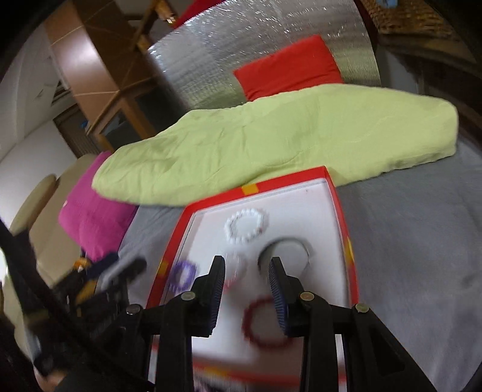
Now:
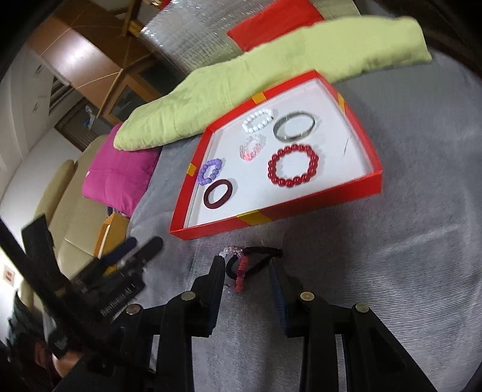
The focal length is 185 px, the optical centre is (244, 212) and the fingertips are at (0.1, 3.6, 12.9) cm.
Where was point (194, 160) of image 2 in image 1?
[167, 253]
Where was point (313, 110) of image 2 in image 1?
[311, 232]
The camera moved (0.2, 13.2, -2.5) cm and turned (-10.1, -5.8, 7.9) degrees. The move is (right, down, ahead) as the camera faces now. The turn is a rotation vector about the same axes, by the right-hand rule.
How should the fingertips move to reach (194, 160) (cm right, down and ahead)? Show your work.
Match in image 1: (167, 253)
Lens distortion: too large to triangulate
Estimated depth: about 33.3 cm
Right of the camera: about -9.4 cm
Down from the camera: about -9.9 cm
From the fingertips = (right, down, depth) - fingertips = (-9.4, -9.9, 33.3) - (0.1, 3.6, 12.9) = (-9.5, -13.5, 20.4) cm
Is that point where the fingertips would close? no
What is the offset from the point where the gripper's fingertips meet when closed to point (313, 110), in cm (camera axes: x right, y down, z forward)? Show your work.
Match in image 1: (311, 232)
Lens distortion: too large to triangulate
Estimated depth: about 23.2 cm
Right of the camera: about 10.3 cm
Down from the camera: about -15.2 cm
From the fingertips = (right, down, depth) - fingertips = (10.3, -15.2, 23.2) - (0.1, 3.6, 12.9) = (10.2, -18.8, 10.3) cm
Is that point where the fingertips would close? no
